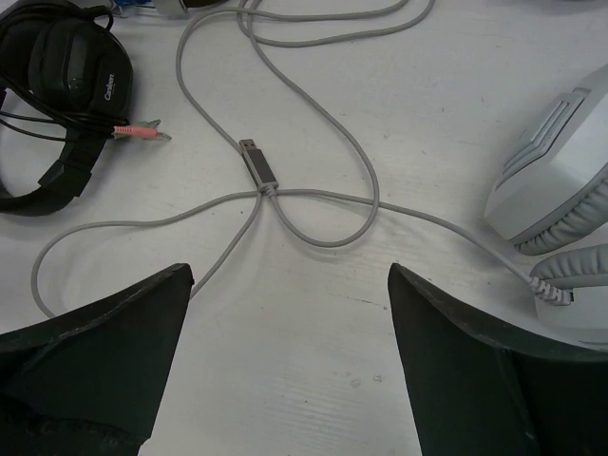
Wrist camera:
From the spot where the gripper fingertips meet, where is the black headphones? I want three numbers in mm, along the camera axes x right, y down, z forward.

-172, -144, 123

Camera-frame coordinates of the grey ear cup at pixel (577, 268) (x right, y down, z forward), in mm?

135, 17, 182

